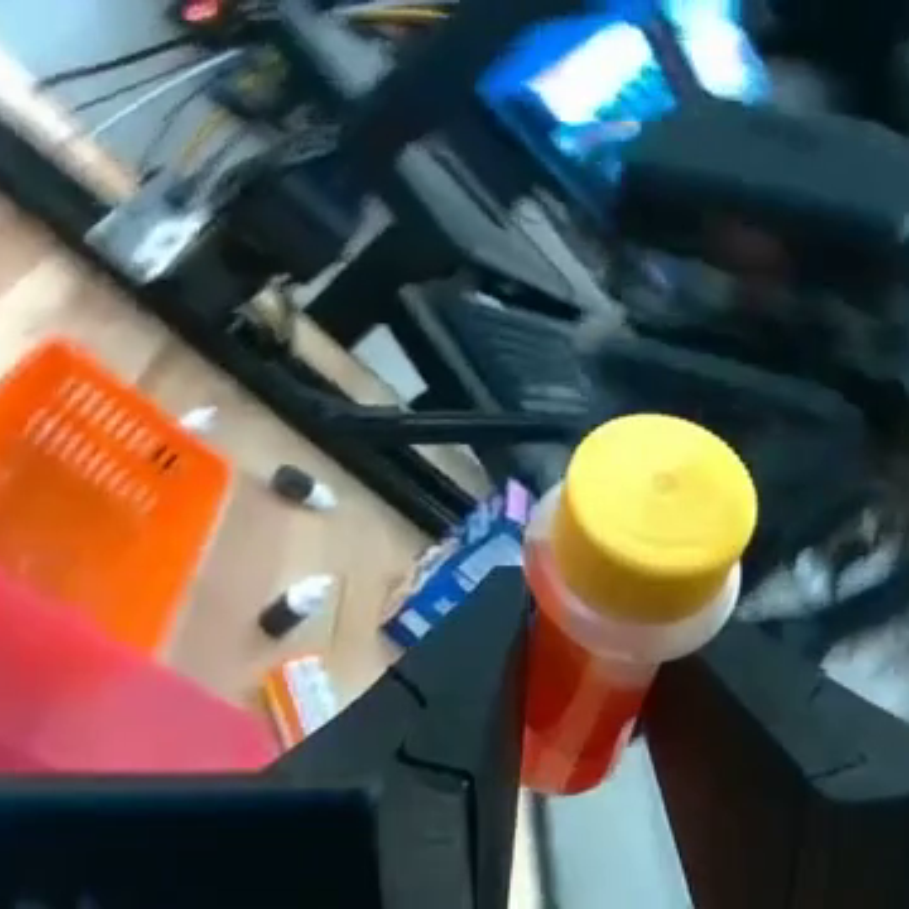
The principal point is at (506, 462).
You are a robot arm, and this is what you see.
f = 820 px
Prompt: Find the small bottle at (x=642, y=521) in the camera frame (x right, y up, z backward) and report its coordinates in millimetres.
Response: (11, -5, -65)

